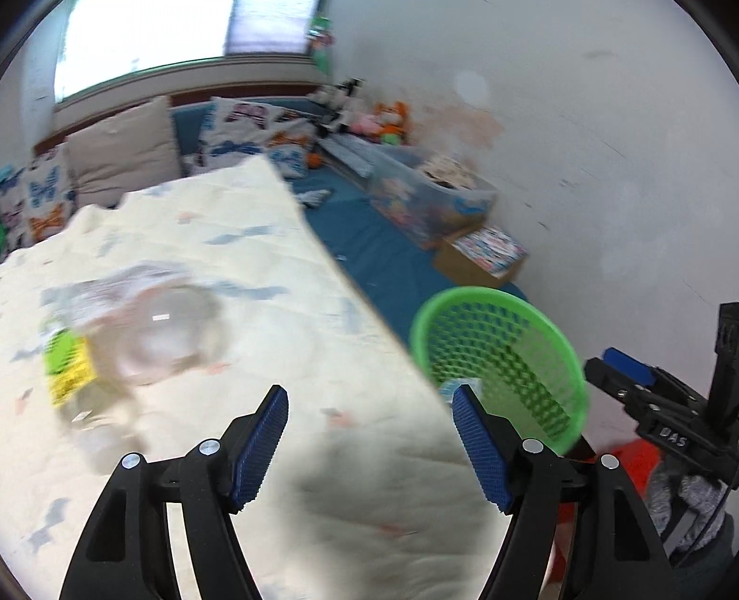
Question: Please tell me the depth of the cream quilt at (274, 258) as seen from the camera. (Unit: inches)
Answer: 12.8 in

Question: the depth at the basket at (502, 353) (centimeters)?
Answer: 46.8 cm

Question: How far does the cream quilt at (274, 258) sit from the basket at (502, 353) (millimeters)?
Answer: 397 mm

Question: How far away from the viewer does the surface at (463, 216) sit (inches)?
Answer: 35.6 in

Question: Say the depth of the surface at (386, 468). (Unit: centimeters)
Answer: 18.5 cm

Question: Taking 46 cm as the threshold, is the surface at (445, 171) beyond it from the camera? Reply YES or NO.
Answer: YES

